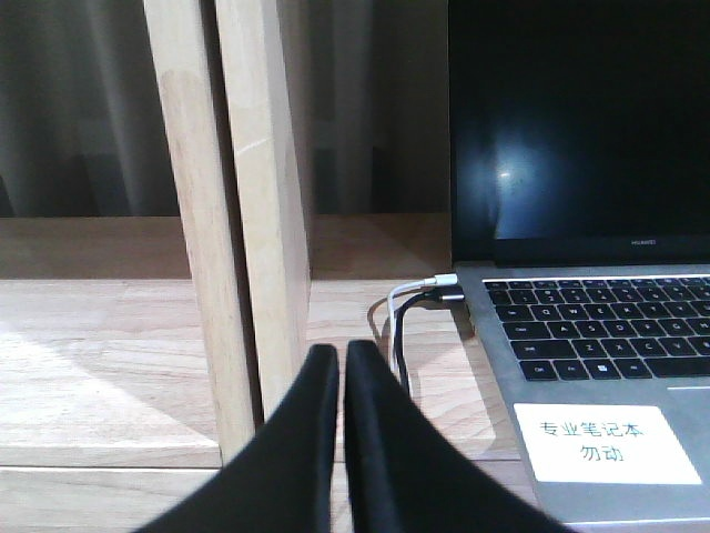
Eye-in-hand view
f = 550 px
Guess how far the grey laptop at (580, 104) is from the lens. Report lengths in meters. 0.431 meters.
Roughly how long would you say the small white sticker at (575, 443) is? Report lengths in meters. 0.079 meters.
